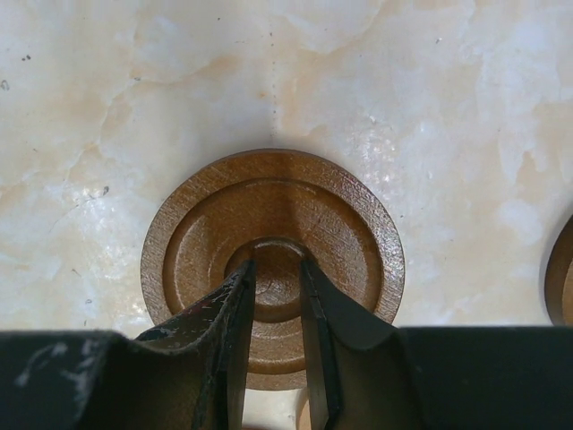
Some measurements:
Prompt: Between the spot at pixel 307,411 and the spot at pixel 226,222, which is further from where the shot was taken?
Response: the spot at pixel 307,411

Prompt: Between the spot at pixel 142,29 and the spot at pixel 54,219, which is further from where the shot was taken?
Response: the spot at pixel 54,219

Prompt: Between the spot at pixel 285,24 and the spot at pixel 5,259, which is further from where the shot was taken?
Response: the spot at pixel 5,259

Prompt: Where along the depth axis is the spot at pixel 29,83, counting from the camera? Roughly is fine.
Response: approx. 13 cm

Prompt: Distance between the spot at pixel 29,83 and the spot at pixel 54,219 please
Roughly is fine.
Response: approx. 5 cm

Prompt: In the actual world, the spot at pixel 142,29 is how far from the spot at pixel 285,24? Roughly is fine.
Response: approx. 5 cm

